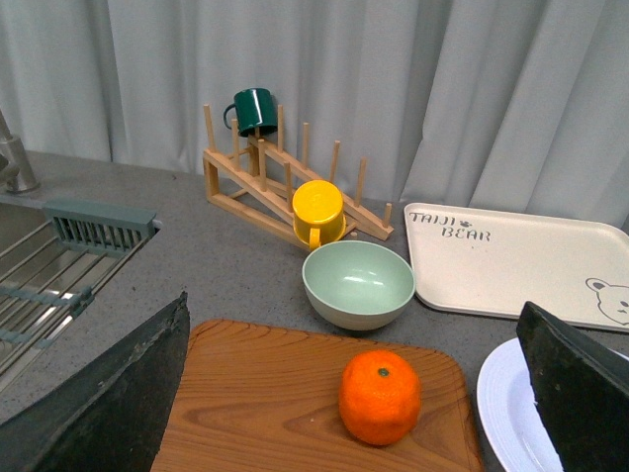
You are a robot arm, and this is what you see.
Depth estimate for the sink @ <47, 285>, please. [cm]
~60.4 centimeters
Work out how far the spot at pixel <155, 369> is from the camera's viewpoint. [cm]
~8.0 centimeters
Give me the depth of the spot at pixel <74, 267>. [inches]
~25.4 inches
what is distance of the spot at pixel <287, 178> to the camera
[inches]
~22.8 inches
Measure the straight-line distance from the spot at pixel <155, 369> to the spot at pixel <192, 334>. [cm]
~38.5 centimeters
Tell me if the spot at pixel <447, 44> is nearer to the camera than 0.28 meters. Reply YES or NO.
NO
